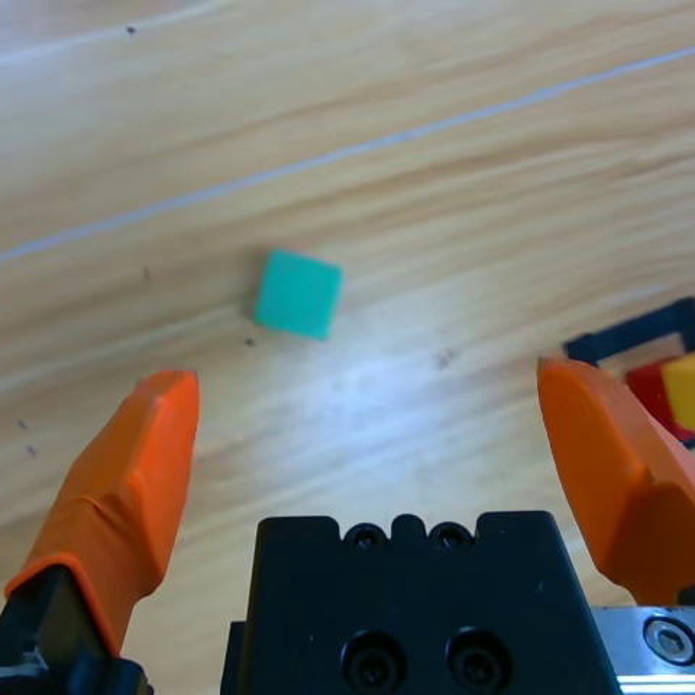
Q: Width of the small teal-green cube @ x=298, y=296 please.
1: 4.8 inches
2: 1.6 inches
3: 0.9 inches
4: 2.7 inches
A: 2
